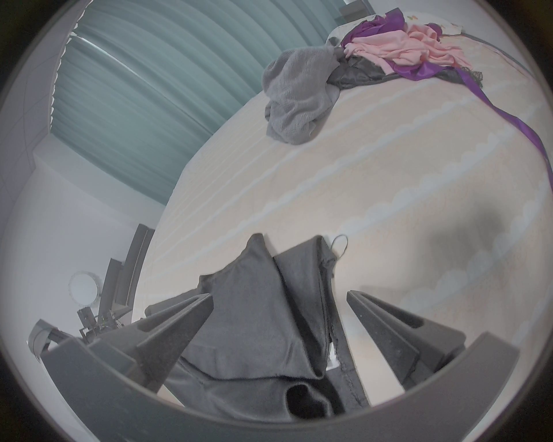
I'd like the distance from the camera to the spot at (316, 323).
101 mm.
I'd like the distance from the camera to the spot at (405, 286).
81 mm.
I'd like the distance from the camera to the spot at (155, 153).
1486 mm.
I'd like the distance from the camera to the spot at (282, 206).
192 mm.
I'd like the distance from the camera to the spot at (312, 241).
126 mm.
